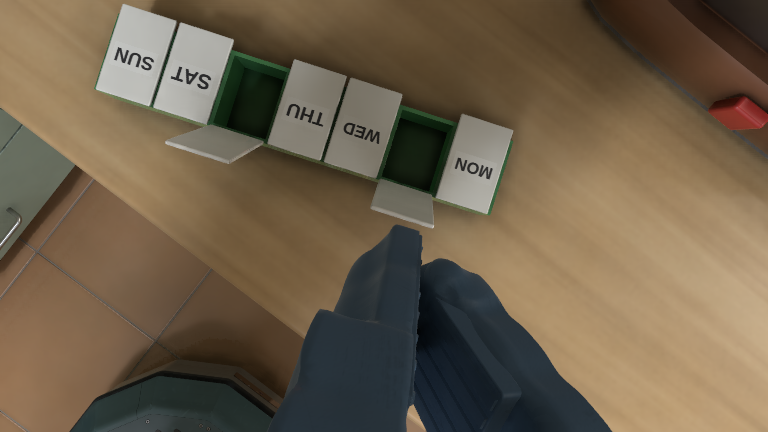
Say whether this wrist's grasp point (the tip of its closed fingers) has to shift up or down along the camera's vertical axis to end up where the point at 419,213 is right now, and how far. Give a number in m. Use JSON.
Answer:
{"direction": "up", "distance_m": 0.020}

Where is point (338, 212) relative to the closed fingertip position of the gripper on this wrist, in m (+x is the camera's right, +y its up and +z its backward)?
(-0.033, 0.021, -0.115)

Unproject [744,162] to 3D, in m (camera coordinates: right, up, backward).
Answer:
(0.205, 0.030, -0.271)

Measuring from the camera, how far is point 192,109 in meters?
0.24

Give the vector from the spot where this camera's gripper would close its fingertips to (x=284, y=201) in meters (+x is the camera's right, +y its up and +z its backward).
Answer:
(-0.063, 0.027, -0.114)

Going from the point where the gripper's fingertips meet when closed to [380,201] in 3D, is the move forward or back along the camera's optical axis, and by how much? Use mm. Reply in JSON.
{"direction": "forward", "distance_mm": 57}

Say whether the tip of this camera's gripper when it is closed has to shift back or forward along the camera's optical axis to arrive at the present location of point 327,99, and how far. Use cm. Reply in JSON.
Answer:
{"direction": "forward", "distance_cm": 9.0}

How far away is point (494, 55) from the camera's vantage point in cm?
26.6

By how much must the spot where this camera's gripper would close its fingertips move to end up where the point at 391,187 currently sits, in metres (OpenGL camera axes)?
(-0.004, 0.033, -0.082)

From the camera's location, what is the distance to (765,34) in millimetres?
213

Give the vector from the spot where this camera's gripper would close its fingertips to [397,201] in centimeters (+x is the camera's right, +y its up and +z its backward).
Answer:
(-0.2, 2.6, -6.4)

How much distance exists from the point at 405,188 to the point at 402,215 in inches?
1.59

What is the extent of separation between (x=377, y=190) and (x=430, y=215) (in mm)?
28

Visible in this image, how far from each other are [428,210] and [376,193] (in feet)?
0.08

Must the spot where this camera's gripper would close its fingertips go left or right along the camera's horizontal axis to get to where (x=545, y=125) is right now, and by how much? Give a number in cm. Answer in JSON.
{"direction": "right", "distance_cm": 8.3}

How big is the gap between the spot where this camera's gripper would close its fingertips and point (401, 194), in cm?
8.2

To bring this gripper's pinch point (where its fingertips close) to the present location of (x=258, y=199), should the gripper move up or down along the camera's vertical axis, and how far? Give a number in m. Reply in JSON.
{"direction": "up", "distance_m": 0.028}

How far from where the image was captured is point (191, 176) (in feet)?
0.86

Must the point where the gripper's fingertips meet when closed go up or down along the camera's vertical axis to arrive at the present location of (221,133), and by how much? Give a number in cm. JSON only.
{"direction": "up", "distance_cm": 5.9}

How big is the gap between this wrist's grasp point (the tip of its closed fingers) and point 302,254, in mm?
126
